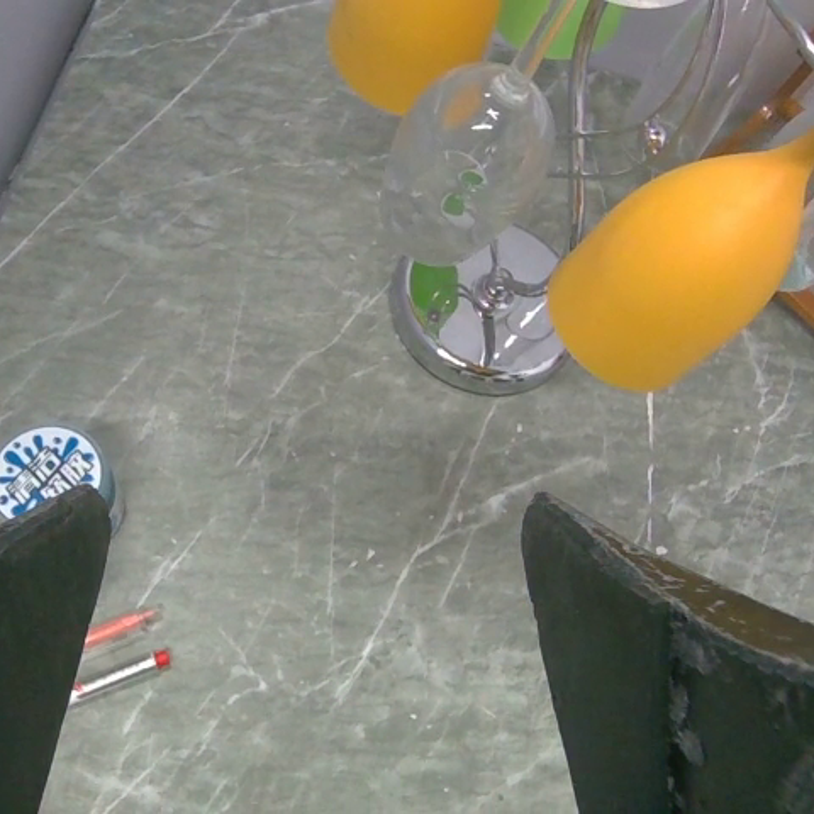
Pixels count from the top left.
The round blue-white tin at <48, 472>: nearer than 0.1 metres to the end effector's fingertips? No.
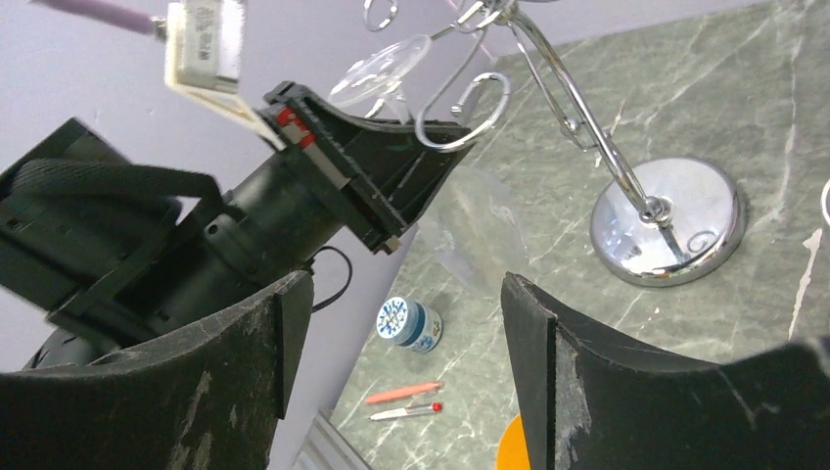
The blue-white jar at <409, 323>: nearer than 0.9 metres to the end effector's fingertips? Yes.
